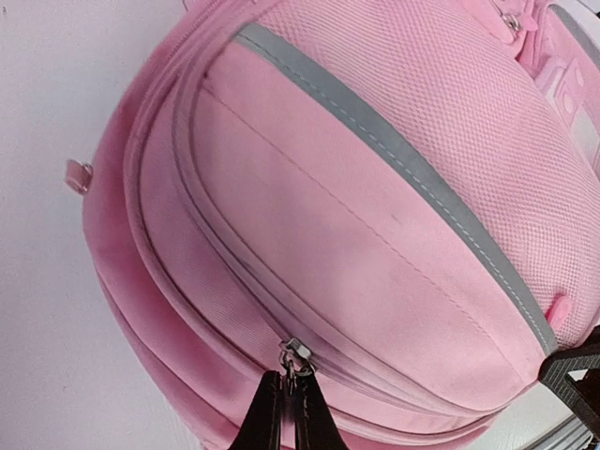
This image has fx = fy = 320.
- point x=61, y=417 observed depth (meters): 0.170
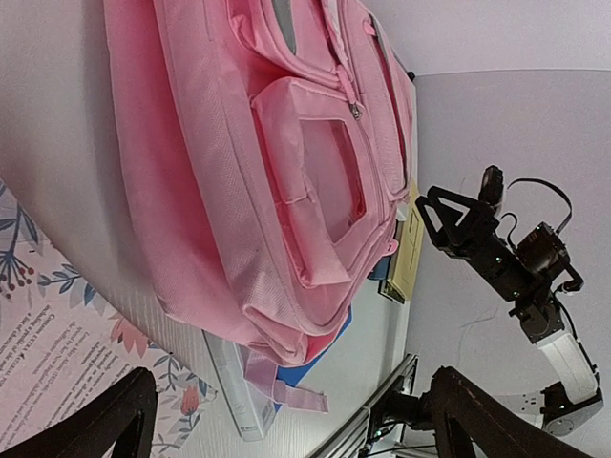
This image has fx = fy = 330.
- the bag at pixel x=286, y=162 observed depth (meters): 0.155
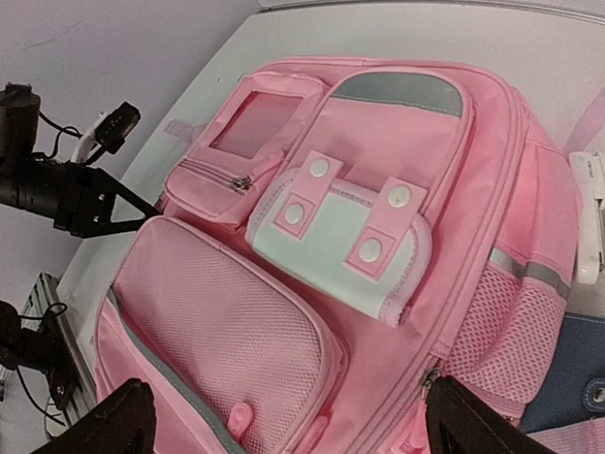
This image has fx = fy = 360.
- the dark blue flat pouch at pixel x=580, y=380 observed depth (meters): 0.174
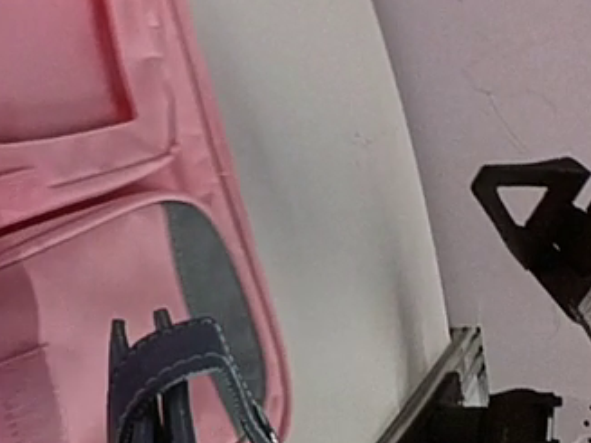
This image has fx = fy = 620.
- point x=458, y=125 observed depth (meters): 0.770
